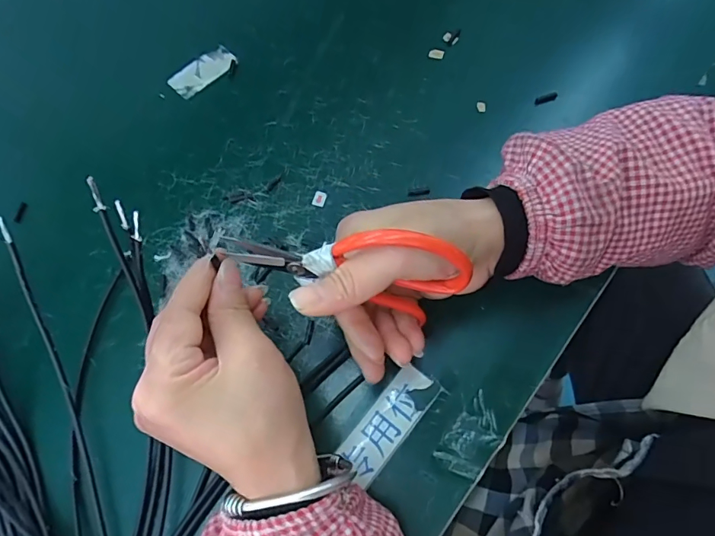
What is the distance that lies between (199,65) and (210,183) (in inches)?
4.91

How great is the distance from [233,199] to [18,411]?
200 mm

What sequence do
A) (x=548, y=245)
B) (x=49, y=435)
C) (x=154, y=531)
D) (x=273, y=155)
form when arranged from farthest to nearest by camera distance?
(x=273, y=155) → (x=49, y=435) → (x=154, y=531) → (x=548, y=245)

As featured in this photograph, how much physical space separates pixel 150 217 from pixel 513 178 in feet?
0.869

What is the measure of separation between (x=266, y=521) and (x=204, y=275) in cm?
11.7

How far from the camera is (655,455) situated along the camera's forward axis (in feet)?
0.839

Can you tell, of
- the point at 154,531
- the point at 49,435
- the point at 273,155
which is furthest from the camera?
the point at 273,155

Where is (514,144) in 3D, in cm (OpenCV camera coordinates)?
(9.3, -7.3, 26.6)

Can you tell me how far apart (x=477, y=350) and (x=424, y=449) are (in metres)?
0.074

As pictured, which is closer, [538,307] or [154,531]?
[154,531]

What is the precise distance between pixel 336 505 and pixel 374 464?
0.072 m

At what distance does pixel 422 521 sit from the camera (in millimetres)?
268

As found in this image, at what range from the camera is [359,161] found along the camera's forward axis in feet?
1.163

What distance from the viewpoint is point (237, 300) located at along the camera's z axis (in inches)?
9.20

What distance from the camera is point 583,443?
0.450 metres

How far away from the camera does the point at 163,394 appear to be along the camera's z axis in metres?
0.194

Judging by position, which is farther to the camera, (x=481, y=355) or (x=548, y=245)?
(x=481, y=355)

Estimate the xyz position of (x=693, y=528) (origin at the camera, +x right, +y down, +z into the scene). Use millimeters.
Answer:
(156, 121, 208)

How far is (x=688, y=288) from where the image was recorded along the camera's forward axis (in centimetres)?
39.8

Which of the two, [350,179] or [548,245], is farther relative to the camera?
[350,179]

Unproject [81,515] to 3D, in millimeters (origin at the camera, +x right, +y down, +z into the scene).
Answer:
(-166, 149, 275)

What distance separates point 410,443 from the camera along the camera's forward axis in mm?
280

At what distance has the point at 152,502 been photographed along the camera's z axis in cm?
28.0
